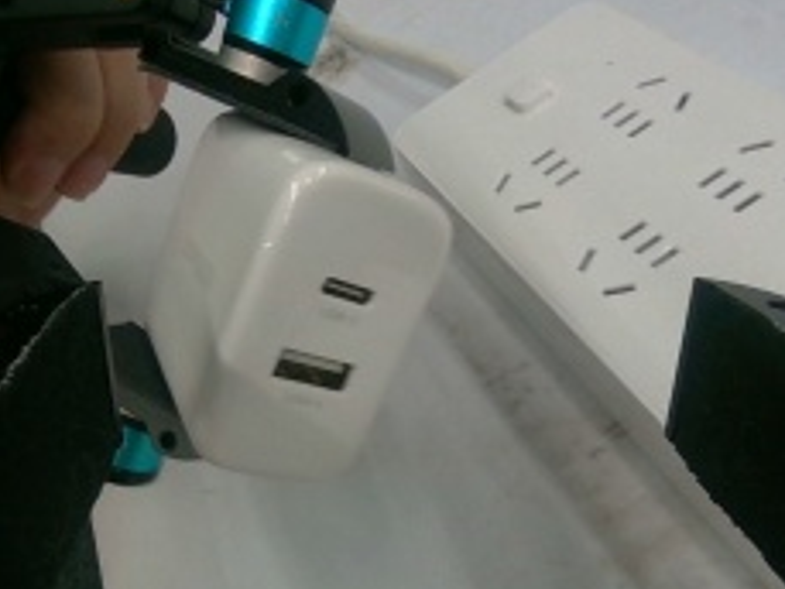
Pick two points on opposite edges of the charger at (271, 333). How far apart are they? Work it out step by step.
Physical size ≈ 5.2 cm
Endpoints: (221, 465), (340, 158)
Apparent size = √((340 − 221)² + (465 − 158)²) = 329 px
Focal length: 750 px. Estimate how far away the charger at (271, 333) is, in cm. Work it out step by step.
Depth = focal length × physical size ÷ apparent size = 750 × 5.2 ÷ 329 = 11.9 cm
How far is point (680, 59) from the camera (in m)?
0.217
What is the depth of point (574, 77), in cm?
23.1
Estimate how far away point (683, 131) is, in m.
0.205
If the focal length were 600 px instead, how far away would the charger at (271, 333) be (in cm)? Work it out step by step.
Depth = focal length × physical size ÷ apparent size = 600 × 5.2 ÷ 329 = 9.5 cm
